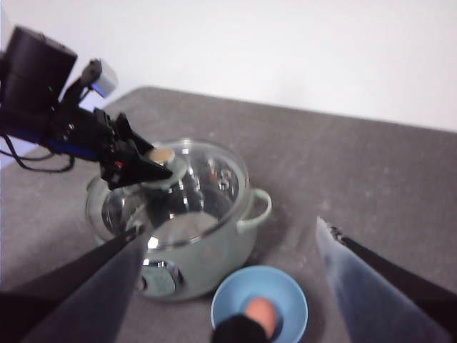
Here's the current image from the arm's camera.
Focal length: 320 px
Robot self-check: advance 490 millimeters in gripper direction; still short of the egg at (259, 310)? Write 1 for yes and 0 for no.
0
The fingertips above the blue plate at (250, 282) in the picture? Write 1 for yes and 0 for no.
1
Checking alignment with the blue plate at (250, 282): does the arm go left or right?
right
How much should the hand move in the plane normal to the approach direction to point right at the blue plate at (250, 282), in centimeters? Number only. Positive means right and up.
2.3, -23.7
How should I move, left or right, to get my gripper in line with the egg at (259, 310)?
right
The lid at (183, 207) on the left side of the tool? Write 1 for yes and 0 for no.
1
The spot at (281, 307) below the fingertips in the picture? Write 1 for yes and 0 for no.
1
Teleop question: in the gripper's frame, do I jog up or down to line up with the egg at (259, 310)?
down
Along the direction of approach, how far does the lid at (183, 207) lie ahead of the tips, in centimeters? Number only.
39.1
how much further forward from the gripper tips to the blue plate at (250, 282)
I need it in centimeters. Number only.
24.8
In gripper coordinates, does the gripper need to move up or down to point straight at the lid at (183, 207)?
down
